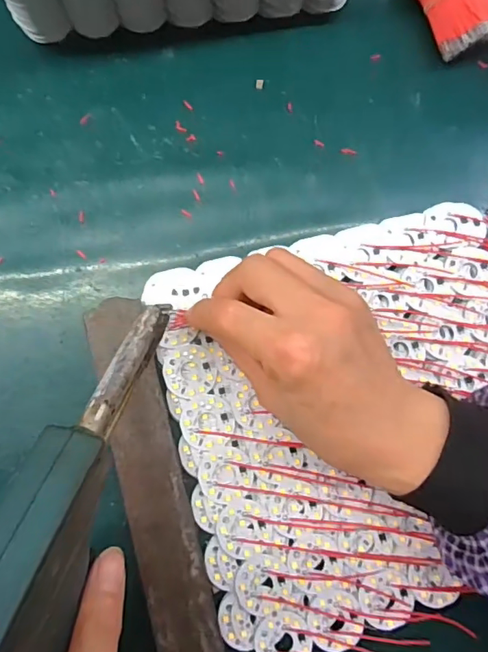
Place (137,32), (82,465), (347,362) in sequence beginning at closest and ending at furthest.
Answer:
(82,465)
(347,362)
(137,32)

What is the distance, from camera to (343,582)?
299mm

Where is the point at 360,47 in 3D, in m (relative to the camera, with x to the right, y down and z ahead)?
(0.080, -0.192, 0.344)

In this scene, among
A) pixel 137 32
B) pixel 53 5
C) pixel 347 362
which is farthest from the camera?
pixel 137 32

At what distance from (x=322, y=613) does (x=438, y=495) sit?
95 millimetres

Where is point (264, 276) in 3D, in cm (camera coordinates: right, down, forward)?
(1.0, -2.6, 25.7)

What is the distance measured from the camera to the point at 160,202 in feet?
1.055

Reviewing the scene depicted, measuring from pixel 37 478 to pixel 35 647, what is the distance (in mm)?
57

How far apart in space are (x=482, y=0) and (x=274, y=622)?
0.400 metres

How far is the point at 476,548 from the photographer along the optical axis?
25.9 cm

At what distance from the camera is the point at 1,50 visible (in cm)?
31.7

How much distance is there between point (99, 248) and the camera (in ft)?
1.035

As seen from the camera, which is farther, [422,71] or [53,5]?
[422,71]

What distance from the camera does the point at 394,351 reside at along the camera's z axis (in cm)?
31.9

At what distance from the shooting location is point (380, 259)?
323 mm

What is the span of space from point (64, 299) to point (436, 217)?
0.241 meters

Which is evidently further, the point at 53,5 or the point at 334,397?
the point at 53,5

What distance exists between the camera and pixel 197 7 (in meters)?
0.315

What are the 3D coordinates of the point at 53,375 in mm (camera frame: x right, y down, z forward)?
(-113, 29, 301)

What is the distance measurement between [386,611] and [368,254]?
0.669ft

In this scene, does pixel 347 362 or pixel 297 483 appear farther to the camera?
pixel 297 483

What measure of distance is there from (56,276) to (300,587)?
0.751ft

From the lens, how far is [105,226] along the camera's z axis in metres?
0.316
